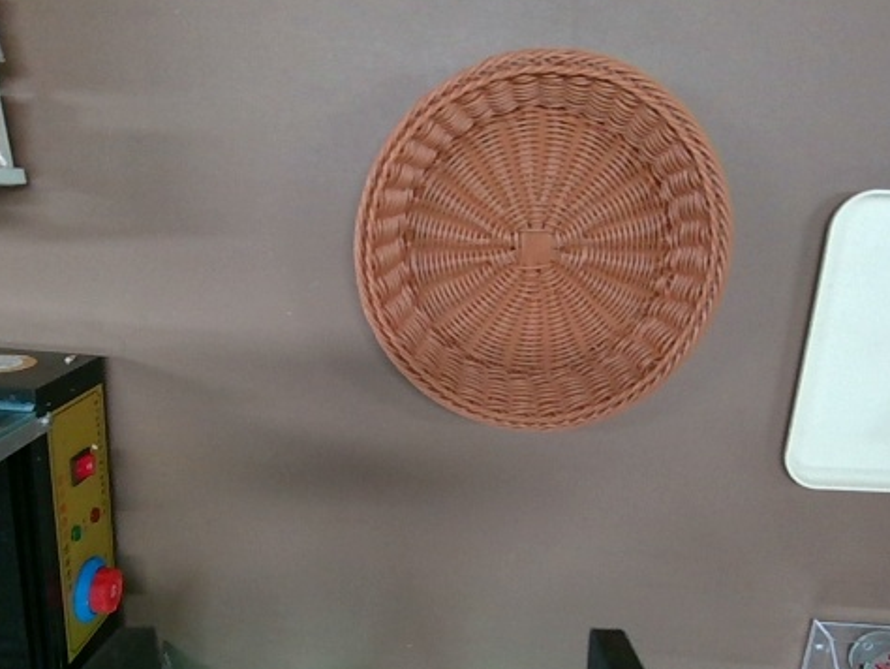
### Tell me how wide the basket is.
29.0 cm

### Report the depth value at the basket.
59.9 cm

